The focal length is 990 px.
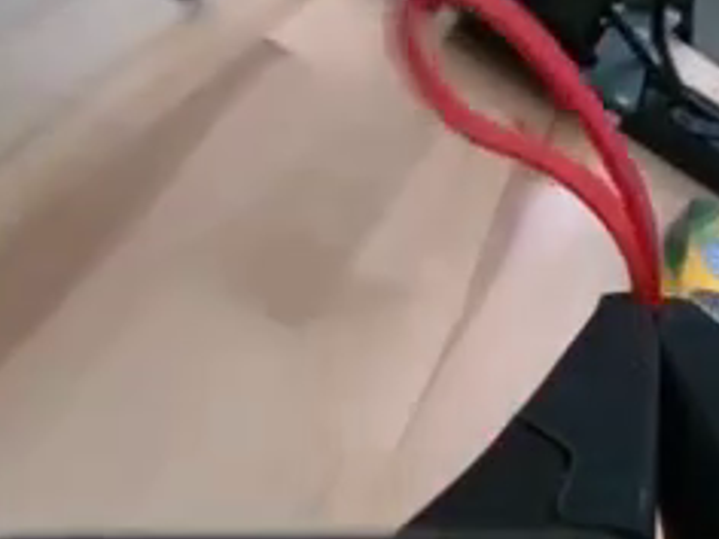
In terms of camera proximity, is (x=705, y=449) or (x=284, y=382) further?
(x=284, y=382)

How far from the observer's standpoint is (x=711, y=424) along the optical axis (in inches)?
2.86

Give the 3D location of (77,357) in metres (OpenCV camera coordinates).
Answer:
(-0.080, 0.025, 0.314)

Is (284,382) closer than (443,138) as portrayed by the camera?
Yes

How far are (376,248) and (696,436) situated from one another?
0.32 meters

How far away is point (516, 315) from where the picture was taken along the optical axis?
405mm

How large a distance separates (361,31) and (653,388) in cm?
44.9

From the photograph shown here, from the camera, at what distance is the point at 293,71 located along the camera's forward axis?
1.510ft

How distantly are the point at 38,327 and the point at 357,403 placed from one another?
0.330 feet

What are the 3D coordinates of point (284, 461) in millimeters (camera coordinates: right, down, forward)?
(-21, 58, 317)

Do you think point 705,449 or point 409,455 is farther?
point 409,455

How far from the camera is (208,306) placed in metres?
0.35

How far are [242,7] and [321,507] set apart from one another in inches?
10.26

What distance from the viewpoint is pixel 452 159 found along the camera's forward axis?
18.23 inches

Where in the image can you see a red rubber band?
(507,108)

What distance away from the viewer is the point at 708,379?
0.262ft

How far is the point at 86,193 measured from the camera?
360mm

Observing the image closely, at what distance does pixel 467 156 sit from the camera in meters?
0.47
